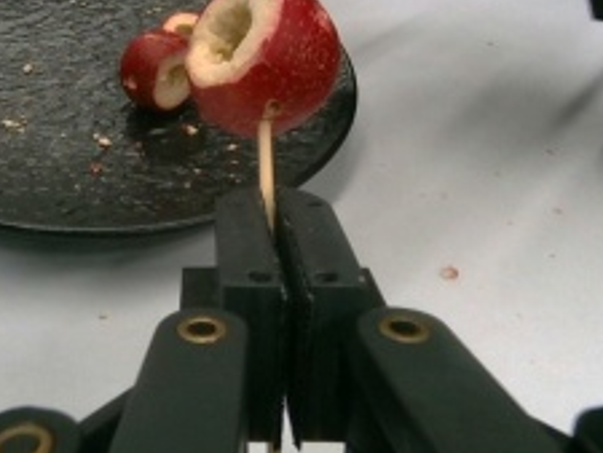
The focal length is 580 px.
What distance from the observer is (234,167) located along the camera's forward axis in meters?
0.21

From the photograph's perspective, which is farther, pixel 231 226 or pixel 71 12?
pixel 71 12

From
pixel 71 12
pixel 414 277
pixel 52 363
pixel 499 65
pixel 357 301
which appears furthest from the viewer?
pixel 499 65

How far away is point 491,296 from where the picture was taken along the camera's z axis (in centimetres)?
21.0

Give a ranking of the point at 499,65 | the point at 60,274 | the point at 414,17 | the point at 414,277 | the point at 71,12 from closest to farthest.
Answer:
the point at 60,274
the point at 414,277
the point at 71,12
the point at 499,65
the point at 414,17

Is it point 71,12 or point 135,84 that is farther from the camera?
point 71,12

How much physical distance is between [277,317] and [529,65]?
30.0 cm

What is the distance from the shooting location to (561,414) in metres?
0.18

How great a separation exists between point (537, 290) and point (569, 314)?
0.040 ft

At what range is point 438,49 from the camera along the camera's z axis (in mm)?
331

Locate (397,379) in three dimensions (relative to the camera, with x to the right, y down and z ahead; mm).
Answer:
(10, 16, 65)

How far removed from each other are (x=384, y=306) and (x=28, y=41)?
0.23 meters

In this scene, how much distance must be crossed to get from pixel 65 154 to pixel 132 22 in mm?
102

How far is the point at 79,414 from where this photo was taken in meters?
0.15

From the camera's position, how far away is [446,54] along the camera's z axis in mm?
327

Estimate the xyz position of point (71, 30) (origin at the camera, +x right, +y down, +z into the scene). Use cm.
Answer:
(-10.7, -9.1, 25.5)

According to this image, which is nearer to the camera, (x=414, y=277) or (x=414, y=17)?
(x=414, y=277)

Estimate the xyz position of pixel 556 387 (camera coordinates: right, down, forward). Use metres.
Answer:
(0.075, 0.048, 0.189)

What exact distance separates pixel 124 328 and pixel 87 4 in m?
0.18

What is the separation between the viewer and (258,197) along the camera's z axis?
11.1cm

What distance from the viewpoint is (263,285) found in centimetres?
8.0

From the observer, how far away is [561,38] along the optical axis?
0.36 meters
